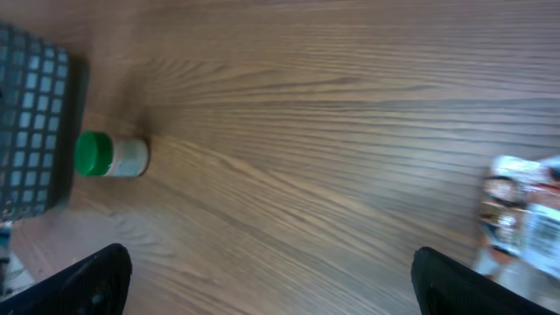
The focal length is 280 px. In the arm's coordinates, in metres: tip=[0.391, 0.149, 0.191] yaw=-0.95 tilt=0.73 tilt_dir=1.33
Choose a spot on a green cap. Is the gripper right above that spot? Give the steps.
Green cap: at (94, 145)
Spot straight below the gripper: (386, 212)
Error right in the image ≈ -0.373 m
Error up in the image ≈ 0.080 m
Image right, in the arm's axes = (cos(yaw), sin(yaw)) = (cos(-0.95), sin(-0.95)) = (0.582, -0.813)
Image up, in the arm's axes = (-sin(yaw), cos(yaw)) = (0.813, 0.582)
Move = error right * image right + error up * image up = -0.373 * (0.582, -0.813) + 0.080 * (0.813, 0.582) = (-0.152, 0.350) m
Goal = tip + move = (0.391, 0.149) + (-0.152, 0.350) = (0.239, 0.499) m
Distance to move = sqrt((-0.152)^2 + 0.350^2) = 0.382 m
Lined up (within 0.02 m)? 0.382 >= 0.02, so no
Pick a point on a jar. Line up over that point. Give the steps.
Jar: at (109, 156)
Spot straight below the gripper: (386, 212)
Error right in the image ≈ -0.361 m
Error up in the image ≈ 0.066 m
Image right, in the arm's axes = (cos(yaw), sin(yaw)) = (cos(-0.95), sin(-0.95)) = (0.582, -0.813)
Image up, in the arm's axes = (-sin(yaw), cos(yaw)) = (0.813, 0.582)
Move = error right * image right + error up * image up = -0.361 * (0.582, -0.813) + 0.066 * (0.813, 0.582) = (-0.156, 0.332) m
Goal = tip + move = (0.391, 0.149) + (-0.156, 0.332) = (0.235, 0.481) m
Distance to move = sqrt((-0.156)^2 + 0.332^2) = 0.367 m
Lined up already (within 0.02 m)? 0.367 >= 0.02, so no
